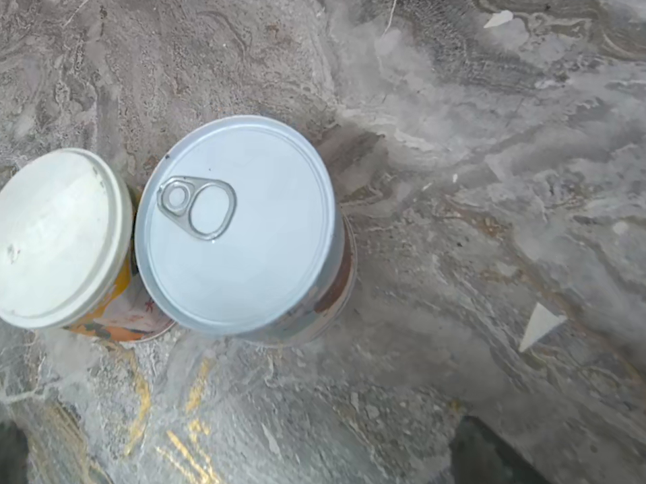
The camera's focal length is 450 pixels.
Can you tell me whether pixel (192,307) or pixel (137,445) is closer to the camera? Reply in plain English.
Closer: pixel (192,307)
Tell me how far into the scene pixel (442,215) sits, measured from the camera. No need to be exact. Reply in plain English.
Around 0.21 metres.
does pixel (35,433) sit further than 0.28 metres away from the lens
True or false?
False.
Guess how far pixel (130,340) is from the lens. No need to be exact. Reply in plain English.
Looks like 0.21 metres.
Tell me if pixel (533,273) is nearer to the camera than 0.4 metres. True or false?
True.
